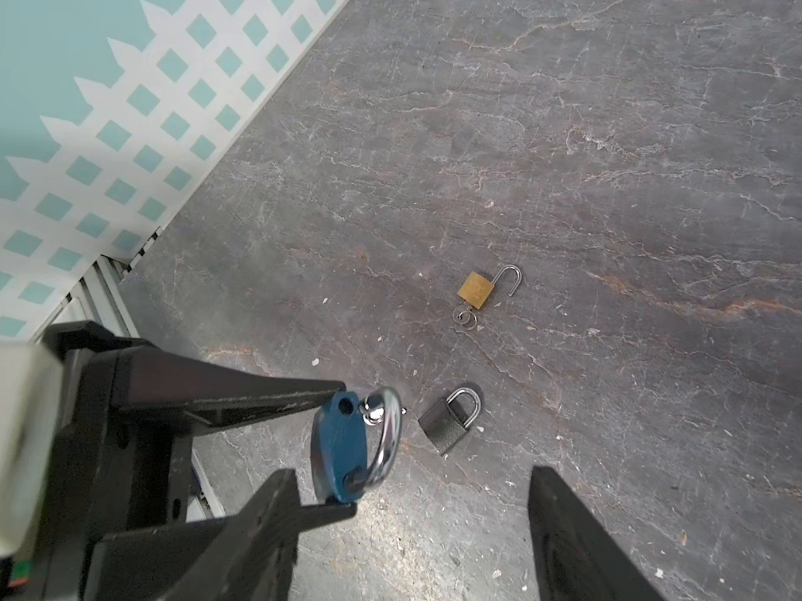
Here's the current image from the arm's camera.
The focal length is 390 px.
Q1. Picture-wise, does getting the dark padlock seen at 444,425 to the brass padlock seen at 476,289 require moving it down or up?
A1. up

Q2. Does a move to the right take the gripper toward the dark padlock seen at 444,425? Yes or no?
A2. yes

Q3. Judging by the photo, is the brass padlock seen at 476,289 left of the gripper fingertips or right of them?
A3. right

